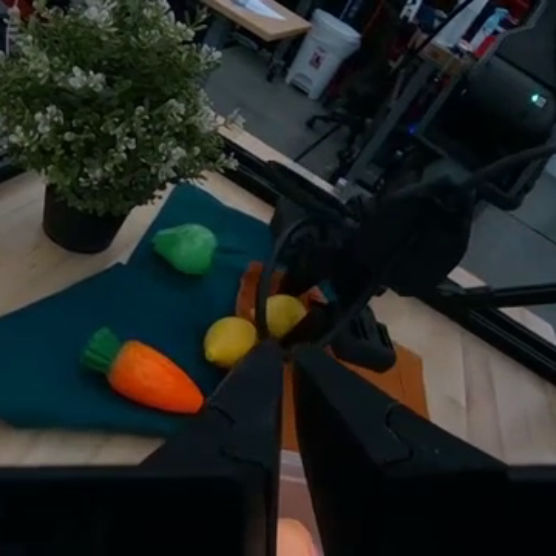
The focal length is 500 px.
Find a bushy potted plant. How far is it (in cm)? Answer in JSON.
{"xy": [107, 107], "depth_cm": 33.3}
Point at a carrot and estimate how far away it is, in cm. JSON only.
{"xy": [149, 376], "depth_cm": 34.4}
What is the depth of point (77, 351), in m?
0.363
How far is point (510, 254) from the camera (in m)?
3.499
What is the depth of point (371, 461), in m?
0.060
